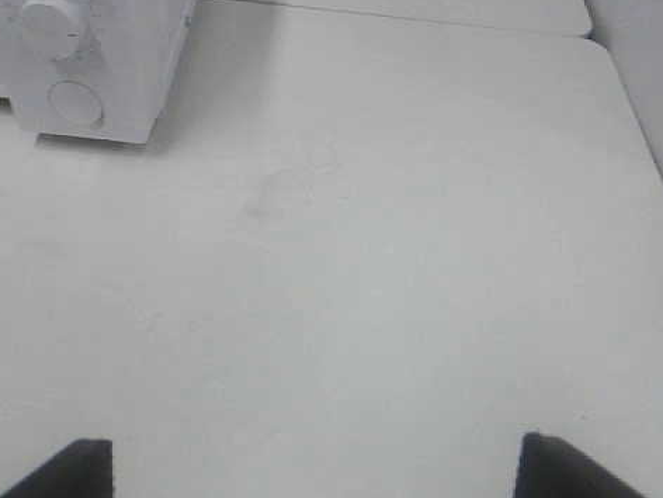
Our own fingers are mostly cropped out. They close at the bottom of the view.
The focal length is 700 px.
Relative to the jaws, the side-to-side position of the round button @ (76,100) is 15.4 centimeters left.
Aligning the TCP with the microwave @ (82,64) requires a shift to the left.
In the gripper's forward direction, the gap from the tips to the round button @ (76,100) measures 40.0 centimeters.
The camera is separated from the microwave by 45.9 centimeters.
